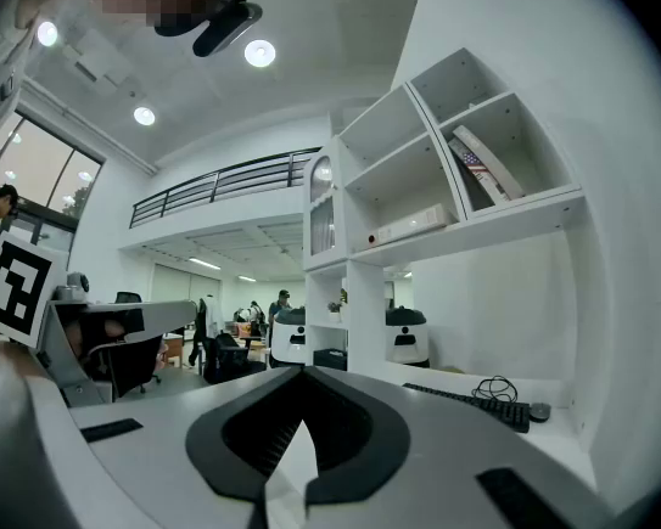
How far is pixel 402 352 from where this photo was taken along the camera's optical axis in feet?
4.085

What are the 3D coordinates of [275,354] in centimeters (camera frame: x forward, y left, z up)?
(128.8, 41.5, -70.1)

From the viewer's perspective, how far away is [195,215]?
2758 mm

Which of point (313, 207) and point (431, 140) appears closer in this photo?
point (431, 140)

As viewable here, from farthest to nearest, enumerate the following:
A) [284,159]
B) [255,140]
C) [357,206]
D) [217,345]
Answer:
[255,140] > [284,159] > [217,345] > [357,206]

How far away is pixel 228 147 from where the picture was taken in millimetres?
3347

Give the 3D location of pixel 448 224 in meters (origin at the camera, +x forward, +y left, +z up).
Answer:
(0.442, -0.308, 0.106)

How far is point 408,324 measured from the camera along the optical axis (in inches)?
50.83

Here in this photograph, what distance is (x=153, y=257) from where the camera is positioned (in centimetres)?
368.7

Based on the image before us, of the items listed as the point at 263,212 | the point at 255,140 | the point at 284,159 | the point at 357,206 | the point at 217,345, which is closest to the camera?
the point at 357,206

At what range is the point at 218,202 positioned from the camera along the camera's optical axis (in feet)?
9.011

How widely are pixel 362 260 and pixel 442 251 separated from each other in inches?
11.49

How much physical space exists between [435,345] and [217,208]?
349.2cm

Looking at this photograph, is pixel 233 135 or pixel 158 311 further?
pixel 233 135

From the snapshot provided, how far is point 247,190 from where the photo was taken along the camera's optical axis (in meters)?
2.897

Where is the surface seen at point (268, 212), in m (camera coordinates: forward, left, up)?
(2.597, 0.913, 0.792)

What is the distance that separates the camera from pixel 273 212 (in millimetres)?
2588

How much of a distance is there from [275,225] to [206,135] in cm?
306.2

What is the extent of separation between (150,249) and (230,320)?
304.6cm

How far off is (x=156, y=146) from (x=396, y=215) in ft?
19.588

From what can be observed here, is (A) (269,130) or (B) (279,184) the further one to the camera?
(A) (269,130)

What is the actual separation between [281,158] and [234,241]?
1.900 m

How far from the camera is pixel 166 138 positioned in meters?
3.004
